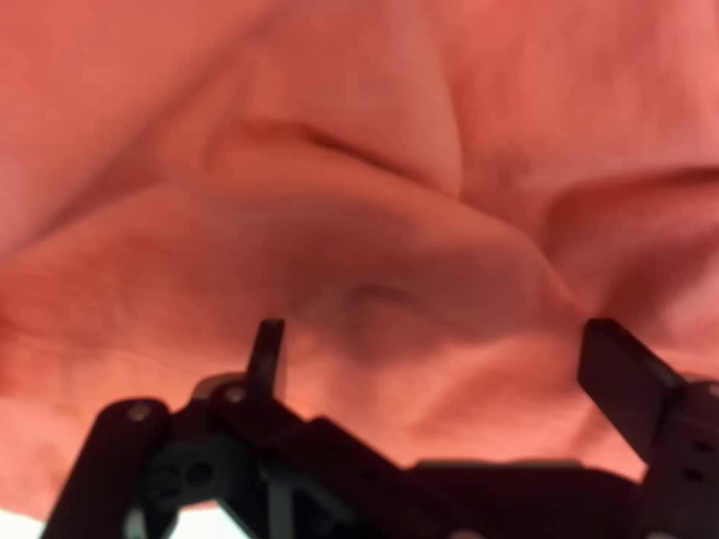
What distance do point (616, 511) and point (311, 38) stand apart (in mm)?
118

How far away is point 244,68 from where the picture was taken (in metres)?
0.138

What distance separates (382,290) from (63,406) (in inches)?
4.05

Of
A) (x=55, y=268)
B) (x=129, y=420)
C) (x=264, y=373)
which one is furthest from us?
(x=55, y=268)

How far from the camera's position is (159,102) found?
13.6 cm

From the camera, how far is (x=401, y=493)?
3.16 inches

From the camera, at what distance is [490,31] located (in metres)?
0.142

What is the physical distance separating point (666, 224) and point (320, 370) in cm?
10.6

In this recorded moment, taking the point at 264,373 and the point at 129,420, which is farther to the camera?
the point at 264,373

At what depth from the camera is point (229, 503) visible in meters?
0.114

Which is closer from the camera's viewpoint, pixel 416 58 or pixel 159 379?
pixel 416 58

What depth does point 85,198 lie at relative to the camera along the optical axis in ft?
0.478

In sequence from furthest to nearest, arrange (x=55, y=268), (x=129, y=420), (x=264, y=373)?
(x=55, y=268), (x=264, y=373), (x=129, y=420)

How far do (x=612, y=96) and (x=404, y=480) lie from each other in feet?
0.372

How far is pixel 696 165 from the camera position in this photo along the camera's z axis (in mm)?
153

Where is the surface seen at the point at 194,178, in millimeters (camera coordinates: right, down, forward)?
(-44, -24, 145)

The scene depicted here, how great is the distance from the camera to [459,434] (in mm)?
173

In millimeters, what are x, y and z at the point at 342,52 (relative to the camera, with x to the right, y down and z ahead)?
(-4, -54, 136)

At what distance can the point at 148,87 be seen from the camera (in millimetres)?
134

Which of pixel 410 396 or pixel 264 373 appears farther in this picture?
pixel 410 396

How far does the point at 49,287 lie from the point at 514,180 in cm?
13.5

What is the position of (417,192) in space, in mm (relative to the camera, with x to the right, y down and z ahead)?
(15, -20, 146)

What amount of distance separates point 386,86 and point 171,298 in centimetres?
8.4
